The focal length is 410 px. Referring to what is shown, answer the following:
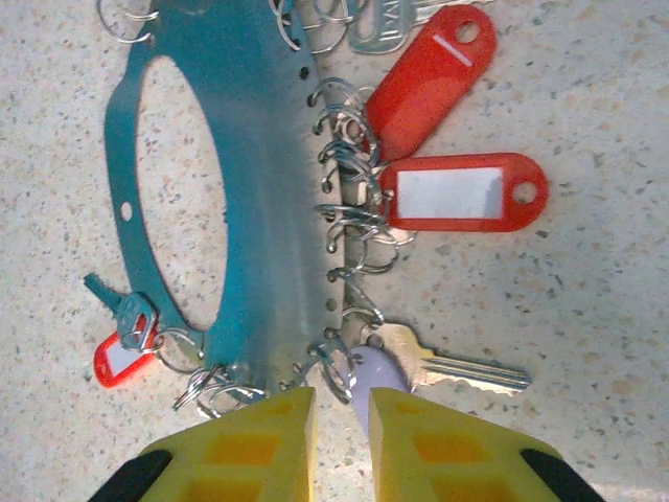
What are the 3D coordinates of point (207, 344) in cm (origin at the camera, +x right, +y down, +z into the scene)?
(-5.4, 3.7, 17.0)

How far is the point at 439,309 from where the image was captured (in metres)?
0.127

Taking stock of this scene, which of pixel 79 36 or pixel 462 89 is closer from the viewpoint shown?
pixel 462 89

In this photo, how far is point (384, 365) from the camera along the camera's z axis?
13.5cm

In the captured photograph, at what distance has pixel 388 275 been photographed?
0.134m

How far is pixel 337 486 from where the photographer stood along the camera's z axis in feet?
0.488

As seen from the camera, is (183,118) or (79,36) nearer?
(183,118)

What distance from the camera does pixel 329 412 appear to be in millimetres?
147

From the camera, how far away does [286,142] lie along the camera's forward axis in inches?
5.59

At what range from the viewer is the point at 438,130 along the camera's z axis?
0.123m

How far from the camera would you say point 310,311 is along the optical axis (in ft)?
0.474

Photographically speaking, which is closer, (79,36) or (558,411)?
(558,411)

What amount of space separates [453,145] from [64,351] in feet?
0.724

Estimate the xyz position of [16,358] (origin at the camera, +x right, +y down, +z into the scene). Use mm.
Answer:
(-188, 61, 238)

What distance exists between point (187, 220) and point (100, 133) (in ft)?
0.220

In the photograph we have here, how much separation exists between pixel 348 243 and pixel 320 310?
0.084 feet

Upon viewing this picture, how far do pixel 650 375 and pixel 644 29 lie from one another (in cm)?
8.7

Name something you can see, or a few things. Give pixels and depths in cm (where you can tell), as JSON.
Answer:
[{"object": "purple tag", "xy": [375, 374], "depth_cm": 13.6}, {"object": "wide metal band", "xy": [262, 209]}]
